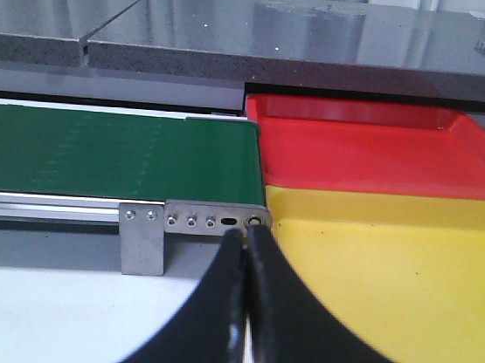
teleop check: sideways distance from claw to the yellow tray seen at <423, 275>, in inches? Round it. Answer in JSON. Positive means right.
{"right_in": 6}

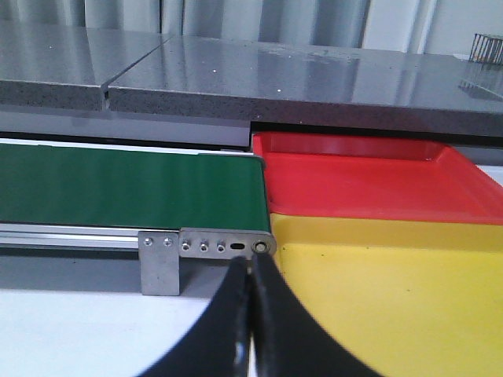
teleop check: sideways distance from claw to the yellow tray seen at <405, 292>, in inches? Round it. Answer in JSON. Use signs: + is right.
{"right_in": 6}

